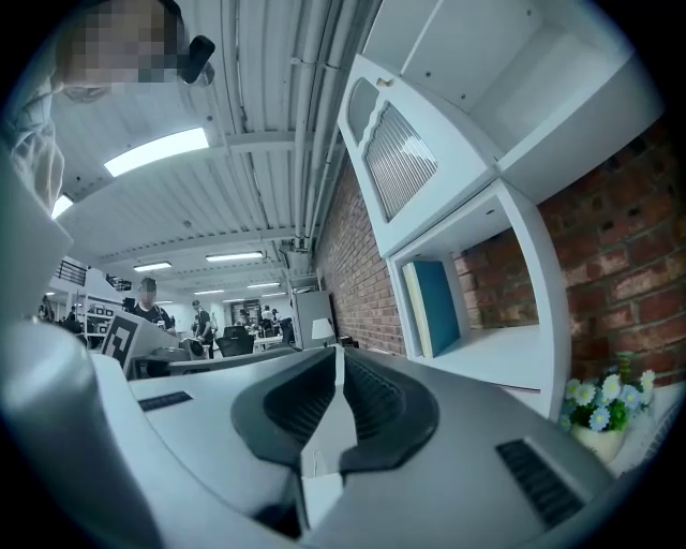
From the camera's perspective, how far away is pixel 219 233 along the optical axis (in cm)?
259.3

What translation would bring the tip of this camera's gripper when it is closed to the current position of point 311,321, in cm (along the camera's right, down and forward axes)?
(-43.7, 65.9, 212.5)

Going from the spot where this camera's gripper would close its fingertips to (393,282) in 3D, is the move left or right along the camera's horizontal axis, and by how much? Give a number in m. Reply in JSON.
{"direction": "right", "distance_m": 0.131}

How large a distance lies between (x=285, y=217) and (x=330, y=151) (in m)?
1.699

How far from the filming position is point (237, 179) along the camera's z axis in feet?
5.494

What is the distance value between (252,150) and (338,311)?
6.954 feet

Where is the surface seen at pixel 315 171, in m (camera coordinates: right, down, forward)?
(-0.266, -0.991, 1.450)

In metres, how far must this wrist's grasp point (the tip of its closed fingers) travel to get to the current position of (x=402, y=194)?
0.316

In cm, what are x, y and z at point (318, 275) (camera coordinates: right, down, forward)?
(-44.6, 7.4, 302.7)

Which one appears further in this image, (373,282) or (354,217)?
(354,217)

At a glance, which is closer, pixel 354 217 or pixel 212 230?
pixel 354 217

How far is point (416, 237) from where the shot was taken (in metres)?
0.295

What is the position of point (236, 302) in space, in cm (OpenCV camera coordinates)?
(-221.4, 66.4, 300.8)

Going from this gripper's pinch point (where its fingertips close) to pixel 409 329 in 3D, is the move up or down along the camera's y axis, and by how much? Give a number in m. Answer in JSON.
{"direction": "down", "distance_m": 0.079}

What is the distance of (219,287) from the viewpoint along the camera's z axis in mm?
3028

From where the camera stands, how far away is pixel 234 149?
3.792 feet

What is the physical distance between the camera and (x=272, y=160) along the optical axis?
1592mm

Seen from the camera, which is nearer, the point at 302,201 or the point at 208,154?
the point at 208,154

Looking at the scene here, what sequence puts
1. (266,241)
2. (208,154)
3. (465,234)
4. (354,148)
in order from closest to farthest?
1. (465,234)
2. (354,148)
3. (208,154)
4. (266,241)

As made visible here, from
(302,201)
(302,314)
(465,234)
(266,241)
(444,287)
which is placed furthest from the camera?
(266,241)

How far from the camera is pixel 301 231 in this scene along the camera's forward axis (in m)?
2.600

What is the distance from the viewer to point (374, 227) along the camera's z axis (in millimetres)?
413

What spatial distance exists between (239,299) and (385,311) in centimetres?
318.9

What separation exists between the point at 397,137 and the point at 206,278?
4.178 metres

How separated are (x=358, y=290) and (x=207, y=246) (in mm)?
2969

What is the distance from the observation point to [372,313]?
3.922 feet

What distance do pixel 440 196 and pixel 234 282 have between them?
3826mm
